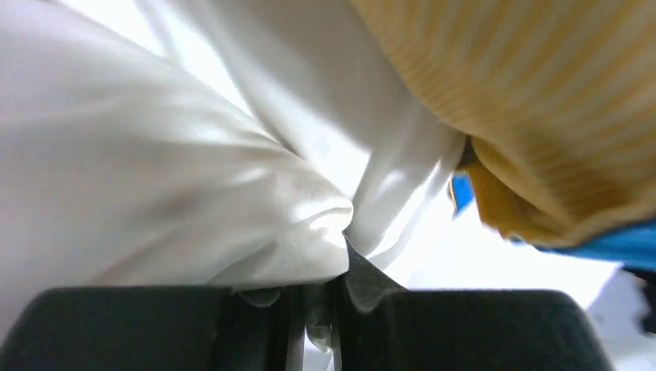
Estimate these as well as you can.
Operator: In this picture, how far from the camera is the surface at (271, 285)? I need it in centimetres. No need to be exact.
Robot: 8
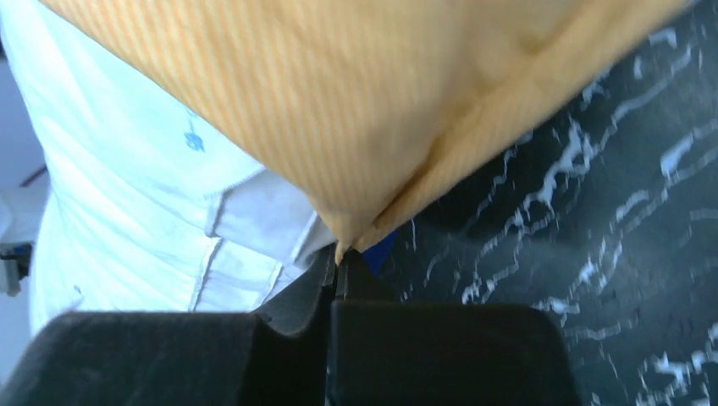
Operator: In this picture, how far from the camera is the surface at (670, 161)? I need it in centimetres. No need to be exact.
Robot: 24
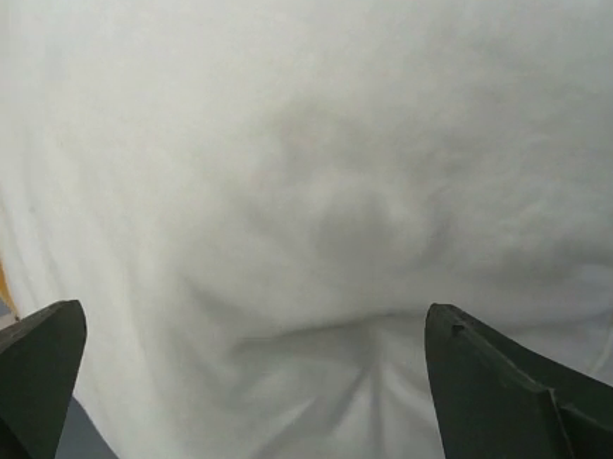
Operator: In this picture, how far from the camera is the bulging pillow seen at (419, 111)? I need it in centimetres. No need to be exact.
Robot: 14
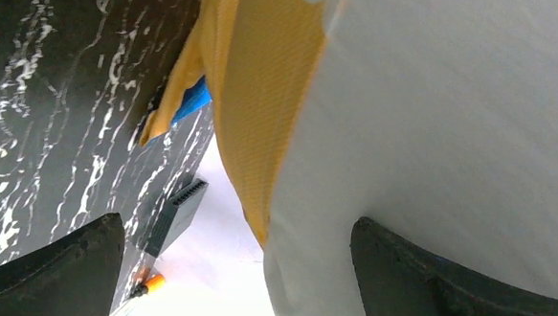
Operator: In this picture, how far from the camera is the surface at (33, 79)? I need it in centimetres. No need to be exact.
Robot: 23
